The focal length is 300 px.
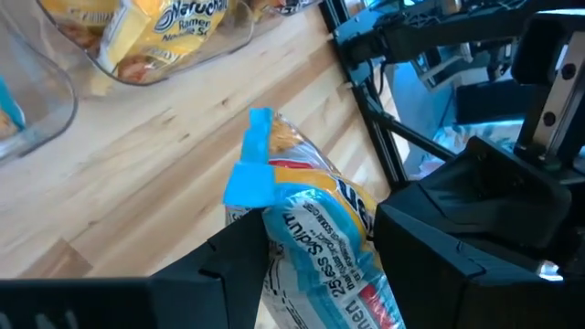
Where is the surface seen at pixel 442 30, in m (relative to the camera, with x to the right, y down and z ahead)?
(0.234, -0.217, 0.464)

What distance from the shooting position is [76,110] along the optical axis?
272mm

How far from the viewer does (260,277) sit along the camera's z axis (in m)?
0.090

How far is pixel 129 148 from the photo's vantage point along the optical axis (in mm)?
306

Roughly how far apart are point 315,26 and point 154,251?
49.2 cm

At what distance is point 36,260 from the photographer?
24.4 cm

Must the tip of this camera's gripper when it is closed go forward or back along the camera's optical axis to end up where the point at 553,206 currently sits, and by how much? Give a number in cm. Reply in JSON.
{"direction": "forward", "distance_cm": 2.2}

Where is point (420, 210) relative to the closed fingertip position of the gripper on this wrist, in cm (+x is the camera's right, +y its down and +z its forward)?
(5.4, 0.3, 4.3)

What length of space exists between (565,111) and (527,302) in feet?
0.447

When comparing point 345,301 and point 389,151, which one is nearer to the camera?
point 345,301

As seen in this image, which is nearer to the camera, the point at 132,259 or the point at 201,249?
the point at 201,249

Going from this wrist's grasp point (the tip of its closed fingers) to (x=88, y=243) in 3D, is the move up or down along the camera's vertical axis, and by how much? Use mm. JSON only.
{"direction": "down", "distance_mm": 52}

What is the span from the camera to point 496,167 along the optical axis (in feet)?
0.508

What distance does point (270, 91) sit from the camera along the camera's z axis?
0.475 metres

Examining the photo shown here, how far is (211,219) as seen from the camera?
1.247 feet

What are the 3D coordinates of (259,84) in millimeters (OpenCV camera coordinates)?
(-56, -128, 458)

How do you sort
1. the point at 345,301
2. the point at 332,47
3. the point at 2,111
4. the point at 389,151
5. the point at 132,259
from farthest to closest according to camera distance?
1. the point at 389,151
2. the point at 332,47
3. the point at 132,259
4. the point at 2,111
5. the point at 345,301

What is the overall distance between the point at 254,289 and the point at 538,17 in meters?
0.172

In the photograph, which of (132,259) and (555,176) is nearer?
(555,176)

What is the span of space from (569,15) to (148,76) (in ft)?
0.966

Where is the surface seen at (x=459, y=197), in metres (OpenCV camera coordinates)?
(0.086, 0.016, 0.154)

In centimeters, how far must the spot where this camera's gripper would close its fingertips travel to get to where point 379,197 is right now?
70.5

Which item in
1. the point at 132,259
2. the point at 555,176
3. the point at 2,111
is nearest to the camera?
the point at 555,176

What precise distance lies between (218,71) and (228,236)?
36.4cm

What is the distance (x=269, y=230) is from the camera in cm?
9.7

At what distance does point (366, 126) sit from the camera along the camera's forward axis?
0.729 meters

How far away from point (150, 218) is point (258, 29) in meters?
0.318
